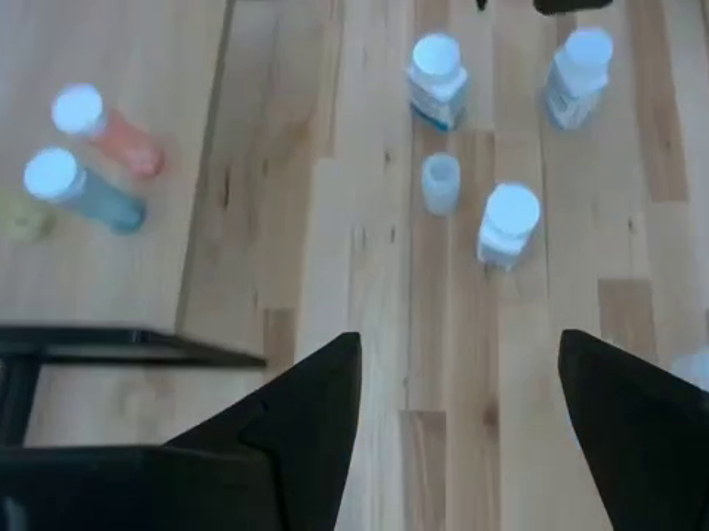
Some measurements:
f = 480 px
Give me the width of the small white-capped bottle at <578, 80>, please.
4.9 cm.
How long is the small white-capped bottle at <578, 80> in reality?
9.0 cm.
distance camera the small white-capped bottle at <578, 80>
39.9 cm.
how far between the orange-bodied bottle at <81, 117> and the small white-capped bottle at <578, 80>
35.4 cm.
